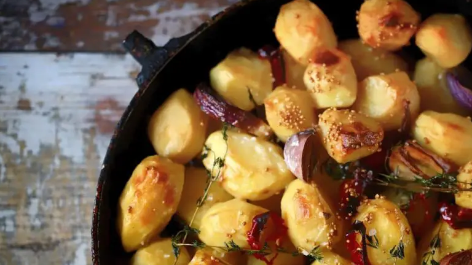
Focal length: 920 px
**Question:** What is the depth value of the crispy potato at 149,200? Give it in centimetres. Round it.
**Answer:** 54 cm

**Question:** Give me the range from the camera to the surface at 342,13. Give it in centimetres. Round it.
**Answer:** 60 cm

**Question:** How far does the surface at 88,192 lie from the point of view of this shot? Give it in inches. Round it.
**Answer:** 26 in

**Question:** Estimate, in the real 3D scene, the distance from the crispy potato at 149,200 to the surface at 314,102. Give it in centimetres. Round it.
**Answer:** 11 cm

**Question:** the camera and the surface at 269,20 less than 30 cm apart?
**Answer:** no

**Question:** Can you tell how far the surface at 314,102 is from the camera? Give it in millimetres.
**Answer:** 556 mm

